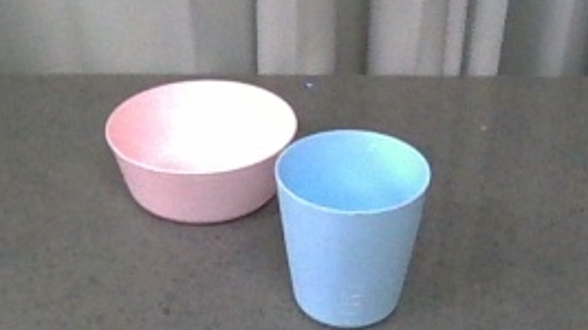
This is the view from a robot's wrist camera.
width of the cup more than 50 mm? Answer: yes
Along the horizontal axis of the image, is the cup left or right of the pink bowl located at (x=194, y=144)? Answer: right
